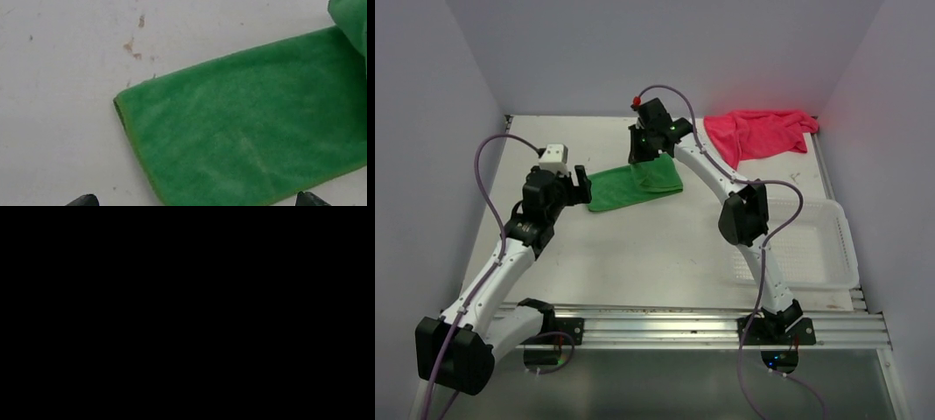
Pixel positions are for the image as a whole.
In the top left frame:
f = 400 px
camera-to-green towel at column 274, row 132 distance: 370 millimetres
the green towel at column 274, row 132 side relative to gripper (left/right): Right
